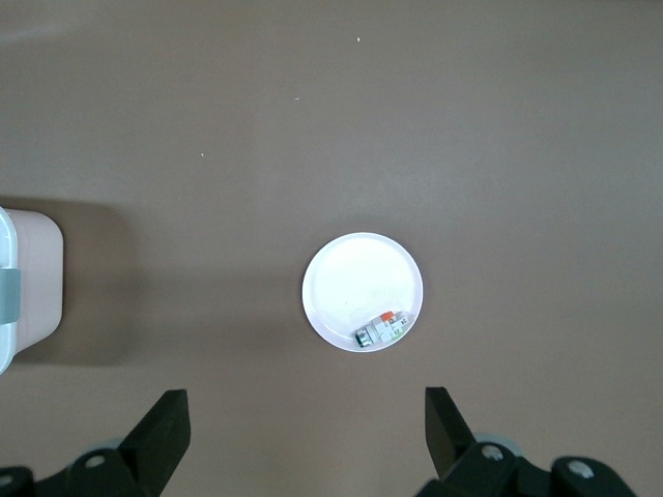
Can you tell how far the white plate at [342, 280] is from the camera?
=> 24.6 inches
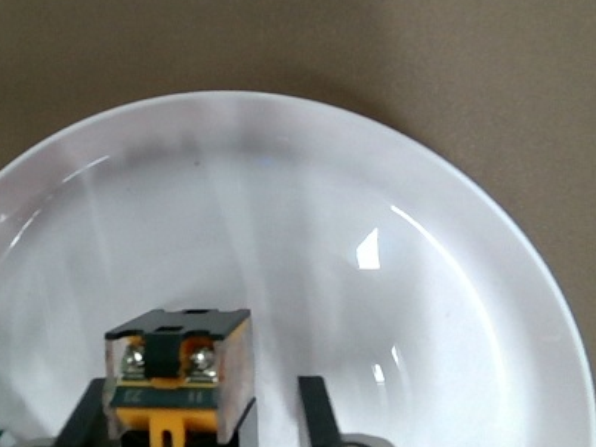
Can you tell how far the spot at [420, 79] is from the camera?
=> 6.1 inches
